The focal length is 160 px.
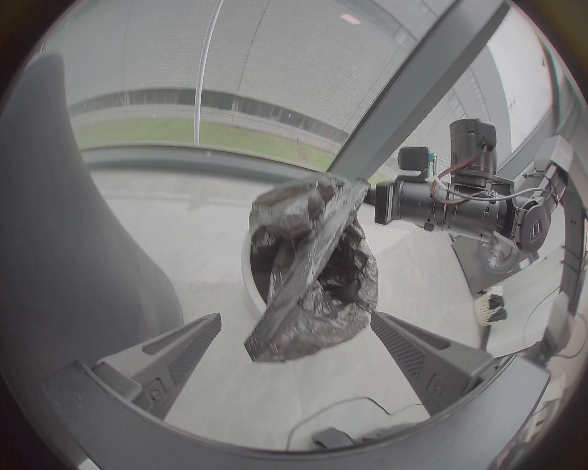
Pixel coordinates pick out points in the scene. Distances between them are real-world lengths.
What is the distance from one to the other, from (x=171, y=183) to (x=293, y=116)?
0.47 meters

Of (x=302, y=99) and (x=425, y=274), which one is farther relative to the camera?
(x=425, y=274)

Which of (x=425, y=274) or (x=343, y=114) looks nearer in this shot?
(x=343, y=114)

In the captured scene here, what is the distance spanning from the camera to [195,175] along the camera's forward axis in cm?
48.5

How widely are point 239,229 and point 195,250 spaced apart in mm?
141

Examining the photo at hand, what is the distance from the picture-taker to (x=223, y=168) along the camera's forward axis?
0.51m

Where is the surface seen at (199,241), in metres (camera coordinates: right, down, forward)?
(-0.256, 0.016, 0.392)

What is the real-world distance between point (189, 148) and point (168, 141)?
0.09 meters

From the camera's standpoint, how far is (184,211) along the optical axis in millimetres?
413

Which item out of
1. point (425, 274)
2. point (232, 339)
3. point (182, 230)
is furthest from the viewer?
point (425, 274)

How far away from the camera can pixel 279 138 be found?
1.765 ft

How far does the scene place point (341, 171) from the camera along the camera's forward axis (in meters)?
0.62

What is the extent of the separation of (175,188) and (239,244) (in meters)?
0.29

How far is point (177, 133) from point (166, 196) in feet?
0.78

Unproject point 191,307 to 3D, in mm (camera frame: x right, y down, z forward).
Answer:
(-236, 167, 309)

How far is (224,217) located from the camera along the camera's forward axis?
0.46 meters

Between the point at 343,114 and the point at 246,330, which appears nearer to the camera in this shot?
the point at 246,330

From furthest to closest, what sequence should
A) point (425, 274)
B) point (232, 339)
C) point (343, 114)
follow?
point (425, 274) > point (343, 114) > point (232, 339)

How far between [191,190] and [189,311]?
368 millimetres

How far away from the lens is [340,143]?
0.58 m

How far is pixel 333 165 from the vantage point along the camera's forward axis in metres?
0.67

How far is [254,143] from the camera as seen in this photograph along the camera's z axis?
1.759ft

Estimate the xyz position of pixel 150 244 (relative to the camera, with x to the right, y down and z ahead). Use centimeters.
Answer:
(-37.8, 2.4, 32.9)
